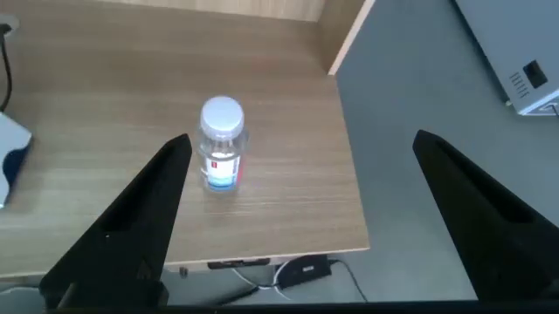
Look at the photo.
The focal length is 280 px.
Give me the width of the white cap located at (222, 116), please.
1.7 inches
Give me the range from the camera to the white cap located at (222, 116).
11.5 inches
